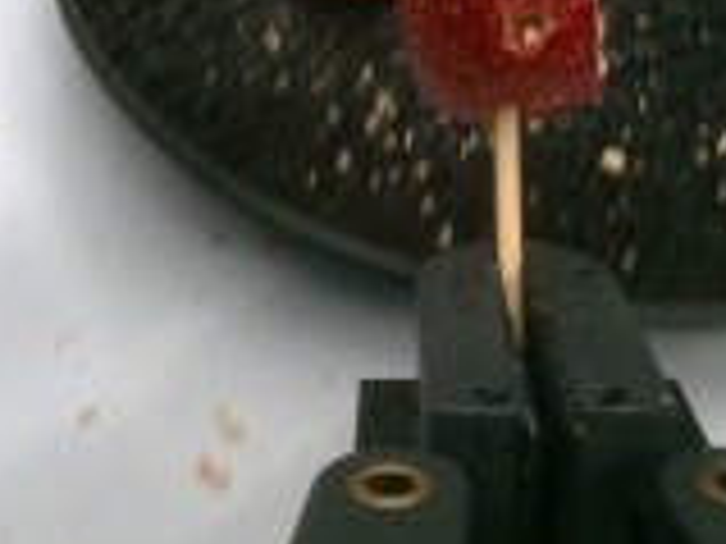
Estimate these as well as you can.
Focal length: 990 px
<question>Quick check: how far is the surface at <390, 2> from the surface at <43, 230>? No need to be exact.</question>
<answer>0.09 metres.</answer>
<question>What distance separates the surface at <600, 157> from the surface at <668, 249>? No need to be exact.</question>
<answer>0.03 metres.</answer>
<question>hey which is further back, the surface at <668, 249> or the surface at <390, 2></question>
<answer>The surface at <390, 2>.</answer>
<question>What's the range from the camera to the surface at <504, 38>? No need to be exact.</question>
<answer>0.09 metres.</answer>
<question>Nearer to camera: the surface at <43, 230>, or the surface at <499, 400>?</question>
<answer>The surface at <499, 400>.</answer>
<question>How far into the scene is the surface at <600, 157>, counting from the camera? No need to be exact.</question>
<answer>0.19 metres.</answer>
